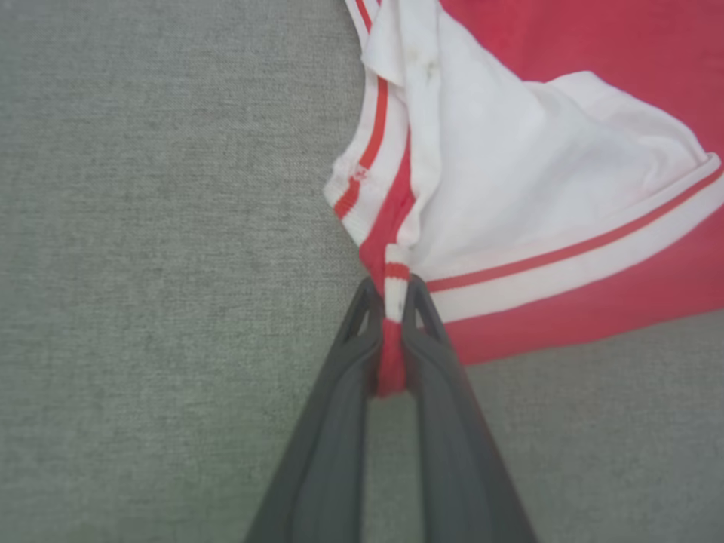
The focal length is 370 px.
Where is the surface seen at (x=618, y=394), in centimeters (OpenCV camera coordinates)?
(9.4, 4.6, 12.6)

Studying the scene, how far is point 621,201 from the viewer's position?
0.118m

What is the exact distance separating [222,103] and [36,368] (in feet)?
0.368

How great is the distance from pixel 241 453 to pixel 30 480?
0.063m

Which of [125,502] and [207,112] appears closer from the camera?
[125,502]

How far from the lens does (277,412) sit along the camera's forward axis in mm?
124

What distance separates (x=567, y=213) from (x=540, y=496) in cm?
9.8

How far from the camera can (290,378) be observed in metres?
0.126

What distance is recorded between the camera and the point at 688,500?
0.395 ft

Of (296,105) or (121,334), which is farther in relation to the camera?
(296,105)

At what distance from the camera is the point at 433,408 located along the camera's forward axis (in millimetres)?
66

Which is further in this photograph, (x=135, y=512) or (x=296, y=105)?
(x=296, y=105)

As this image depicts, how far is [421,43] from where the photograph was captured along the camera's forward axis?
0.363ft

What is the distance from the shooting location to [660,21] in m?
0.170

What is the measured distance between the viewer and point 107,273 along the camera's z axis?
133 millimetres

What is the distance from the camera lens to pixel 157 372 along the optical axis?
0.126 metres

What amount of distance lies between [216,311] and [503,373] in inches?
3.99

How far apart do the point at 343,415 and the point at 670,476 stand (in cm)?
13.9

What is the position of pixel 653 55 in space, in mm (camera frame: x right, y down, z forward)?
(148, -111, 164)

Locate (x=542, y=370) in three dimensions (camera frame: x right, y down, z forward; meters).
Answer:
(0.066, 0.036, 0.128)

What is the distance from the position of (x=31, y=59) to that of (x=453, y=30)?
177mm
